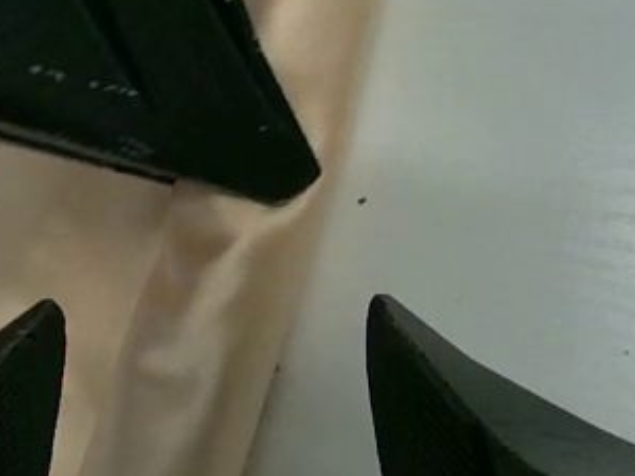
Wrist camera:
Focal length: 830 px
Q1. What distance separates the napkin located at (164, 403) from the camera?
A1. I'd estimate 16.6 centimeters.

Q2. Tell me how far into the scene the spot at (73, 60) sits, measured from the camera.
A2. The spot at (73, 60) sits about 13.4 centimeters away.

Q3. From the napkin located at (164, 403), how far is the spot at (371, 371)?
A3. I get 4.5 centimeters.

